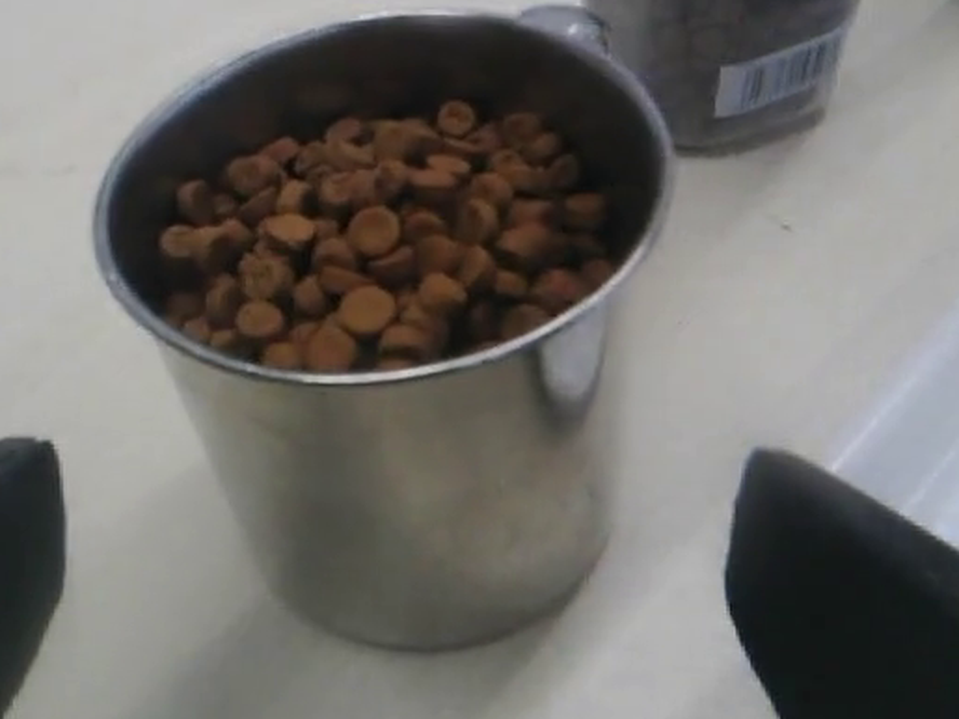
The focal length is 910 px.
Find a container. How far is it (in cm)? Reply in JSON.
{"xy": [421, 509], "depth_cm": 12.8}
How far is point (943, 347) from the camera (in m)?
0.195
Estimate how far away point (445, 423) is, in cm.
11.4
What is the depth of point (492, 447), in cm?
12.1
